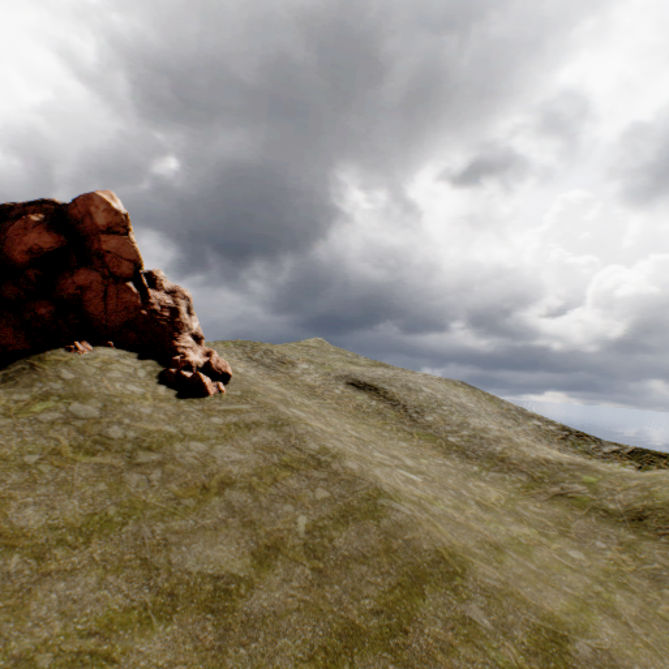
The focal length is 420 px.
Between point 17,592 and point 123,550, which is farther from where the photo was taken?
point 123,550

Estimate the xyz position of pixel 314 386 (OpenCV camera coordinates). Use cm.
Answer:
(-191, 526, 4153)

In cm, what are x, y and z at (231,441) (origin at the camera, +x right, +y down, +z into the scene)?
(-418, 439, 1716)

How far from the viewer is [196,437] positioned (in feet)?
54.9

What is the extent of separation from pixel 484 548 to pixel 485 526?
2992 mm

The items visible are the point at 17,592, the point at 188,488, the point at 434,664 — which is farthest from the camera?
the point at 188,488

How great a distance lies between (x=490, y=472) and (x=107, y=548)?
80.4 feet

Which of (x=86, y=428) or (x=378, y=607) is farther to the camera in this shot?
(x=86, y=428)

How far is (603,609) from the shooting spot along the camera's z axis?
14.7 metres

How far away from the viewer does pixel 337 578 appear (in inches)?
469

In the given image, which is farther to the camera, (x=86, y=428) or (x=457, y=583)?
(x=86, y=428)

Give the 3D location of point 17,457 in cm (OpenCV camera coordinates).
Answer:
(-957, 373, 1290)

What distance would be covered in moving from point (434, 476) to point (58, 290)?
2231 centimetres

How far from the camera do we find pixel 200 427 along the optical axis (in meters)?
17.5

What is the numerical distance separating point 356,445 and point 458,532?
7.14m

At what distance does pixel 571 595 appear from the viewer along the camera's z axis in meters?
14.9

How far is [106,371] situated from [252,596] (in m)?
13.0

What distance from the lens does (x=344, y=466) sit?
17.2 metres

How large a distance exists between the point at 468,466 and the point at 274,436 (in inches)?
669

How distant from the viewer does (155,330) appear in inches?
930

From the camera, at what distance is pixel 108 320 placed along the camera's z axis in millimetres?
22160

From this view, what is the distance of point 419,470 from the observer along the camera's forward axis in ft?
77.3

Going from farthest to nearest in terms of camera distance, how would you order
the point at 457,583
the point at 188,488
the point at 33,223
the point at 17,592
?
1. the point at 33,223
2. the point at 188,488
3. the point at 457,583
4. the point at 17,592
